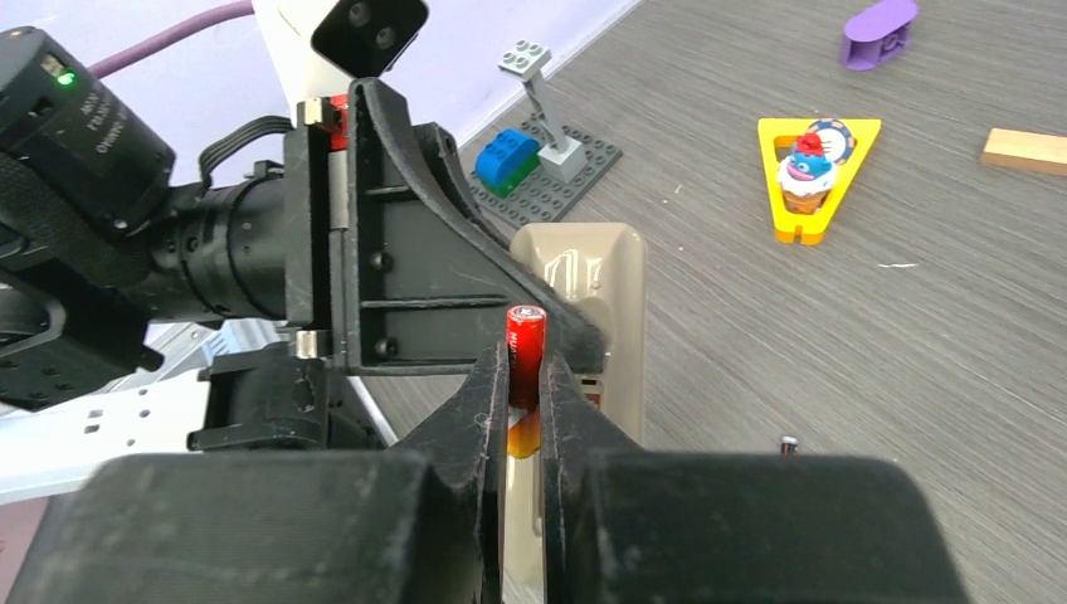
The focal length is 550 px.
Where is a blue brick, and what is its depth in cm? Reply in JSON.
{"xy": [505, 154], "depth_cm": 52.7}
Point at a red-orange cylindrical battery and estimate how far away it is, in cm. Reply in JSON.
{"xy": [527, 317], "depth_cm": 13.5}
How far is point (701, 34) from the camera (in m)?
0.600
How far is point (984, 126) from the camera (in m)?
0.434
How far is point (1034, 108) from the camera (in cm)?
42.9
